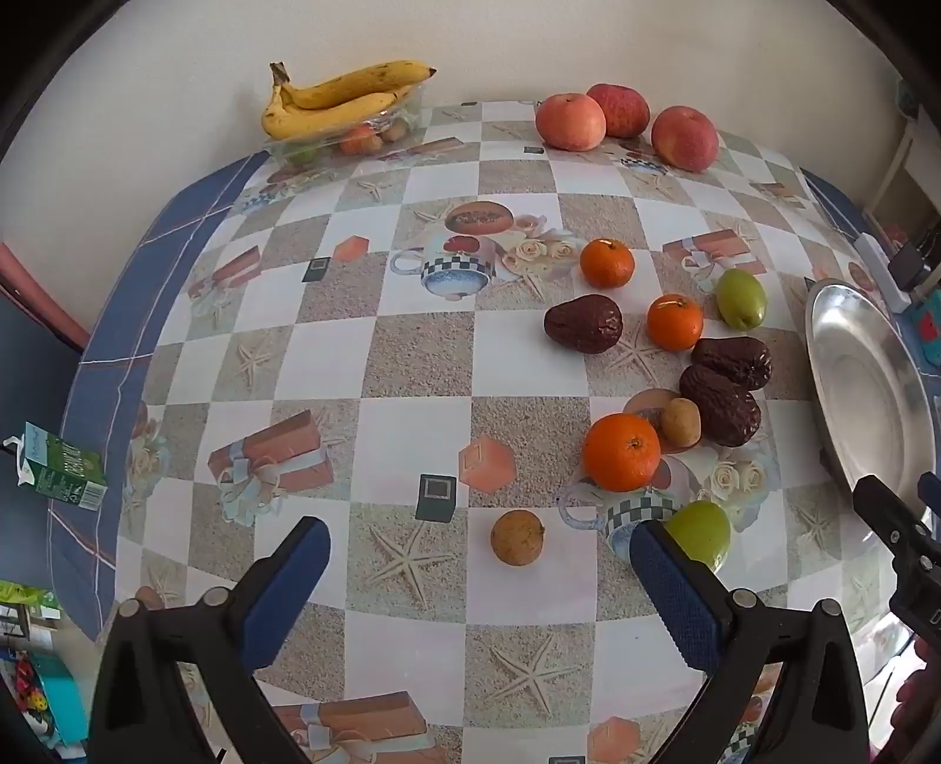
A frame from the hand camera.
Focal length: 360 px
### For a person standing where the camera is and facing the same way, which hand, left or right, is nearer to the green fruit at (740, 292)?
right

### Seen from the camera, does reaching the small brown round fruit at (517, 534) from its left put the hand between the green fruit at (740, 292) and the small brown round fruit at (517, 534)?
no

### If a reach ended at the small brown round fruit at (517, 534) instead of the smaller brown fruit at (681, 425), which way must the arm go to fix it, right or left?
right

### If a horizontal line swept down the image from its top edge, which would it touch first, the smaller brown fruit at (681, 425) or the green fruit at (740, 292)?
the green fruit

